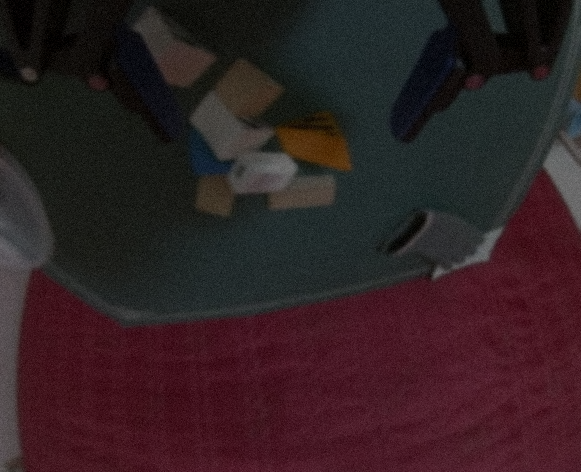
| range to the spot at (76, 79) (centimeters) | 13 |
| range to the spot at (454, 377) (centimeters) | 39 |
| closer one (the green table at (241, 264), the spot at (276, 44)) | spot at (276, 44) |
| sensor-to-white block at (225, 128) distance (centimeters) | 17 |
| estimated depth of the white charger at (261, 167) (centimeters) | 19 |
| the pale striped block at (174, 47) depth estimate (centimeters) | 11 |
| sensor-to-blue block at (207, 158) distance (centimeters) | 18 |
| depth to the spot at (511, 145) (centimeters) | 24 |
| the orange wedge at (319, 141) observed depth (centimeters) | 18 |
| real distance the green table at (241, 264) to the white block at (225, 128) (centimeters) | 21 |
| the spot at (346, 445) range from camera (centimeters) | 36 |
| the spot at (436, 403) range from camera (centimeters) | 37 |
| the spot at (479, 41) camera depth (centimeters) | 5 |
